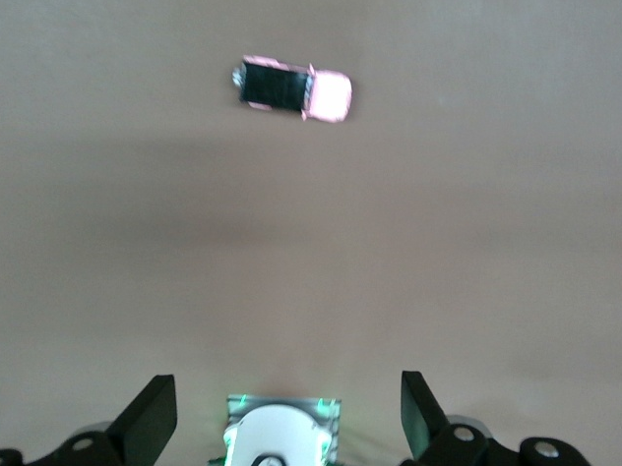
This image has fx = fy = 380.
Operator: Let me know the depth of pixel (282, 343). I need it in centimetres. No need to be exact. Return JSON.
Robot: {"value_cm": 60}
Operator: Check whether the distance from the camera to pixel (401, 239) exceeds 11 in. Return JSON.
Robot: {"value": true}
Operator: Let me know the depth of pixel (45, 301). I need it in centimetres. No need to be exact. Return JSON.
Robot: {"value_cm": 58}
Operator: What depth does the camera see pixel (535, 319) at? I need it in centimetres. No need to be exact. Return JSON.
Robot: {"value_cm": 57}
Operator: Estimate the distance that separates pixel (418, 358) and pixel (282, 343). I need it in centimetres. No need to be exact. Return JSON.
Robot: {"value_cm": 22}
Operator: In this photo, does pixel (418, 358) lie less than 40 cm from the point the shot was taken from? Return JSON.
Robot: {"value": false}
